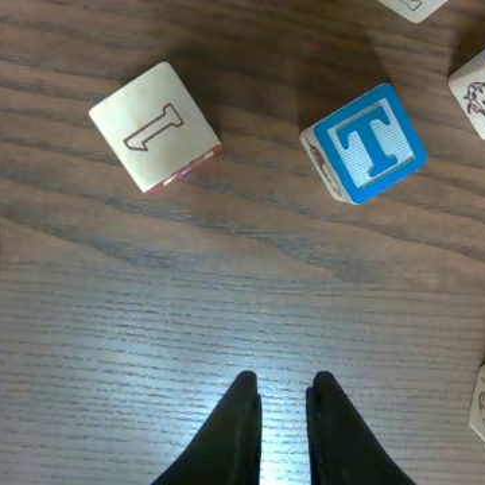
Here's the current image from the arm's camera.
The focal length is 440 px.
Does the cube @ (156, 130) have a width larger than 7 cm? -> No
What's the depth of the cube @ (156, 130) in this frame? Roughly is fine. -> 14 cm
